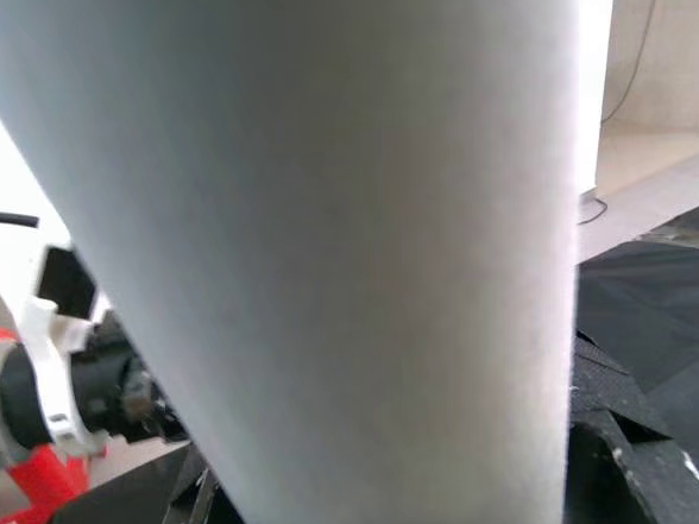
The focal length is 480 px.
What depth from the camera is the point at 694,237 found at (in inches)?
23.00

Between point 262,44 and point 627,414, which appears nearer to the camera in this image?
point 262,44

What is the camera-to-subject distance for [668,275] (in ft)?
1.659

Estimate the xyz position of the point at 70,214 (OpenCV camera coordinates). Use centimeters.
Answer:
(-2.7, -0.5, 4.7)

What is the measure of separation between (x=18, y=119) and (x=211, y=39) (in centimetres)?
2.1

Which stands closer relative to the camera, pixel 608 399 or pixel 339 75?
pixel 339 75

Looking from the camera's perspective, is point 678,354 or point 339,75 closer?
point 339,75

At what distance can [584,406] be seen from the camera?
6.7 centimetres

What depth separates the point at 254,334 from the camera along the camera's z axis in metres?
0.046

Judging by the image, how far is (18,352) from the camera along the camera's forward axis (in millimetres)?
240

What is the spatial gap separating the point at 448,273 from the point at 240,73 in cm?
2.5

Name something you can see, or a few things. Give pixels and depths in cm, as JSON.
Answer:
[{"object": "leg", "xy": [328, 214], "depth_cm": 4.1}]

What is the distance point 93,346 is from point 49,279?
3.8cm

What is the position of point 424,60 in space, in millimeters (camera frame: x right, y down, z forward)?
(6, -16, 39)

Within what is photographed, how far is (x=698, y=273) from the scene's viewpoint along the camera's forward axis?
503mm

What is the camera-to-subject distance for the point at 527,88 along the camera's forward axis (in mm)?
42

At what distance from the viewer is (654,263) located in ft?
1.735
